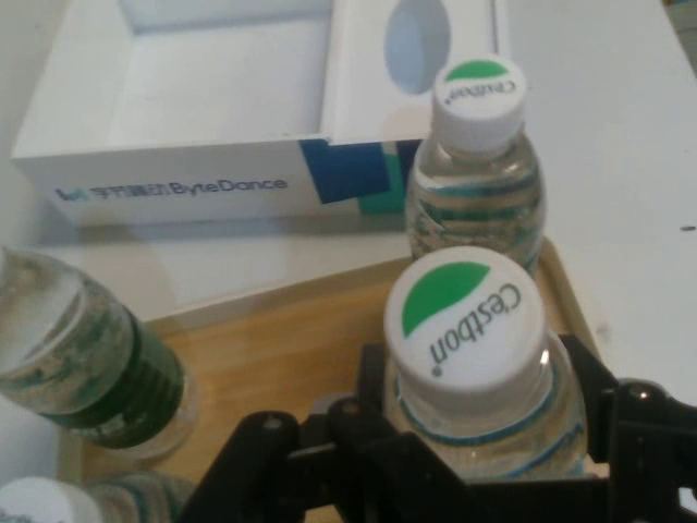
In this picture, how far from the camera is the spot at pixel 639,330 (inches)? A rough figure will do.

Roughly 15 in

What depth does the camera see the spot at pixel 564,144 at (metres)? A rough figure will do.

Roughly 0.44 m

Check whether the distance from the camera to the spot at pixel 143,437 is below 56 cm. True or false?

True

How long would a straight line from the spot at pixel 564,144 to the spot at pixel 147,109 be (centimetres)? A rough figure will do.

Roughly 31 cm

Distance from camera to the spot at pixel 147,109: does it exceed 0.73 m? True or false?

False

